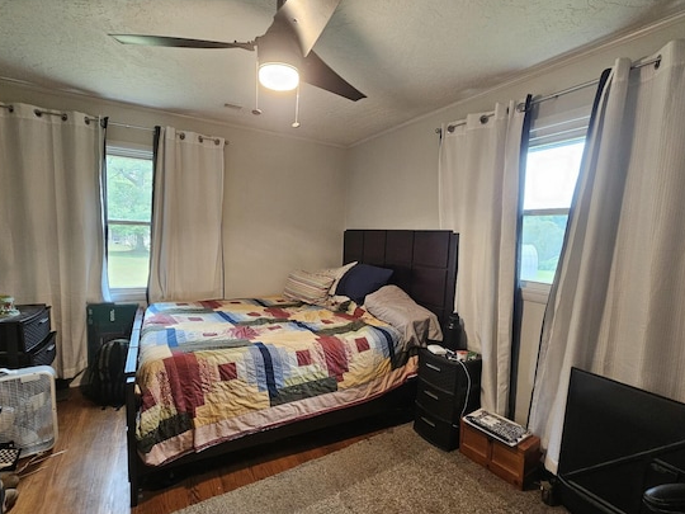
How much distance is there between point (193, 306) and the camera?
2946mm

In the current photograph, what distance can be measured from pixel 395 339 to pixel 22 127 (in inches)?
128

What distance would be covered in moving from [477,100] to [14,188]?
3.65 m

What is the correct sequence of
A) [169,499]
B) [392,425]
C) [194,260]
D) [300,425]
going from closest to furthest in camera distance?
[169,499], [300,425], [392,425], [194,260]

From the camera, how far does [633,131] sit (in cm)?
177

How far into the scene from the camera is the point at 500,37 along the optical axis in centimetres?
190

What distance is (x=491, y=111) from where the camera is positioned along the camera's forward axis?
98.0 inches

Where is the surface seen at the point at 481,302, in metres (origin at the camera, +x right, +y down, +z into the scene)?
(0.99, 0.33, 2.43)

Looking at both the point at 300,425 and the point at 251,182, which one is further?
the point at 251,182

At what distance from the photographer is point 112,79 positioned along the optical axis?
95.5 inches

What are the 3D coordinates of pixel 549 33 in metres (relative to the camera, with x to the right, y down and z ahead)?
(1.08, -1.17, 1.86)

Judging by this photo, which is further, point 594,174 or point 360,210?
point 360,210

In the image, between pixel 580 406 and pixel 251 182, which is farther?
pixel 251 182

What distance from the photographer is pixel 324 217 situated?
4055mm

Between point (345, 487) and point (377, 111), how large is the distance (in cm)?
283

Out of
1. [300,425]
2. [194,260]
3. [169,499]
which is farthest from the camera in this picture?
[194,260]

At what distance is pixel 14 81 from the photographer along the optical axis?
2.48 metres

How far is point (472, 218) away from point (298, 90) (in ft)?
5.34

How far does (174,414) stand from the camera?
5.40 feet

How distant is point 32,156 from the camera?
2.53m

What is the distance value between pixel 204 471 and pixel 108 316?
174cm

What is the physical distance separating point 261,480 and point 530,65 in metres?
2.96

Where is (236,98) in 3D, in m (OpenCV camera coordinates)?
(-0.88, -1.30, 2.76)
